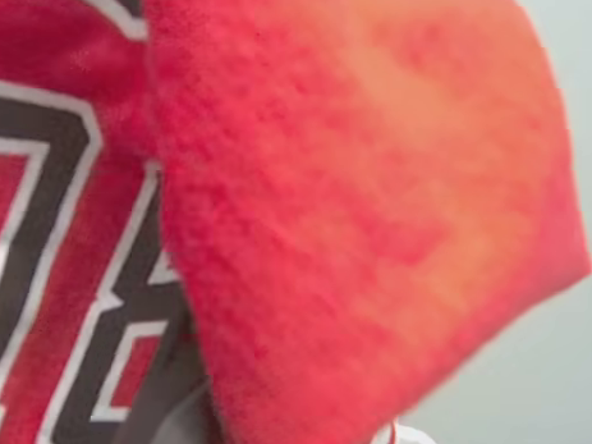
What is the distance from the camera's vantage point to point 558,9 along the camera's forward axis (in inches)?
21.64

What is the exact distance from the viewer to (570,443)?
664mm

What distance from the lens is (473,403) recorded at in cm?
68.8

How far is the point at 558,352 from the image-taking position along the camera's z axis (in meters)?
0.64

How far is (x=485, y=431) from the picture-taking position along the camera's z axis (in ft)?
2.27

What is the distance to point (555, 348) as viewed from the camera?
2.099 ft
